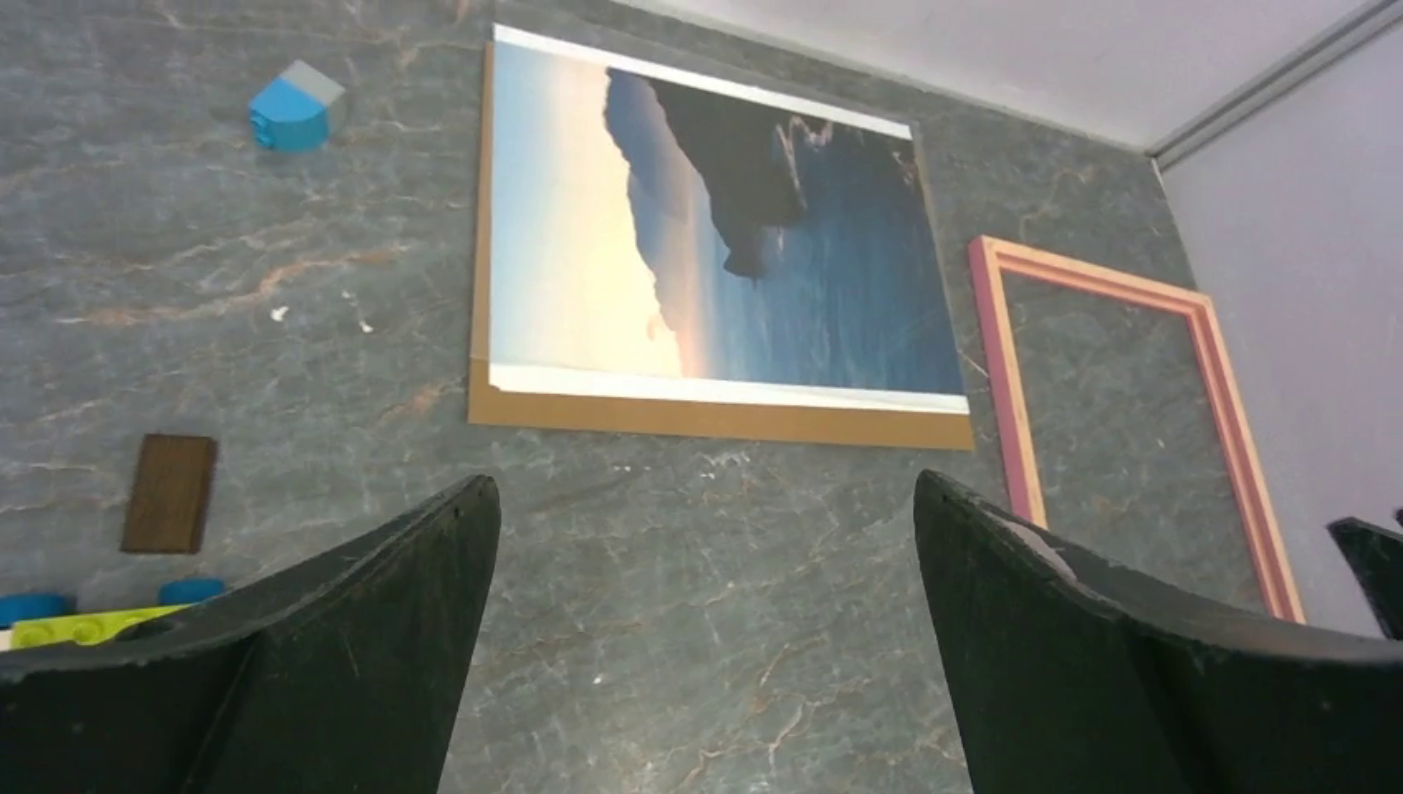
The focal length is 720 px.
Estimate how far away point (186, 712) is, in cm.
6.0
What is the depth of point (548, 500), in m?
0.45
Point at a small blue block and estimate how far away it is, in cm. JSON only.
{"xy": [285, 108], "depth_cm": 43.0}
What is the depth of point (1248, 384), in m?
0.81
